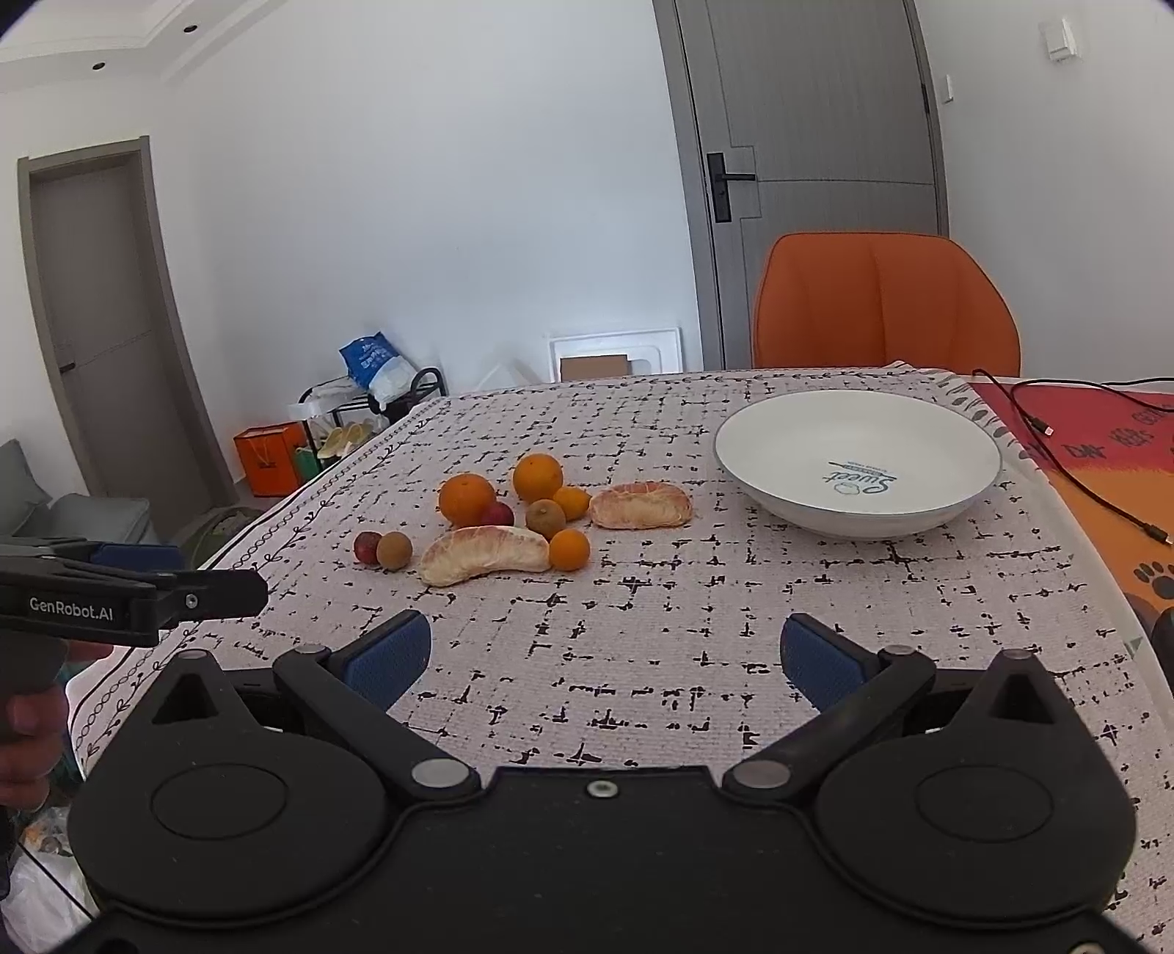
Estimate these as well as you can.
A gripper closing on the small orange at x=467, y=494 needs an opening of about 0.040 meters.
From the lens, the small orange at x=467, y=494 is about 0.384 meters away.
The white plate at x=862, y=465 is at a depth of 0.381 meters.
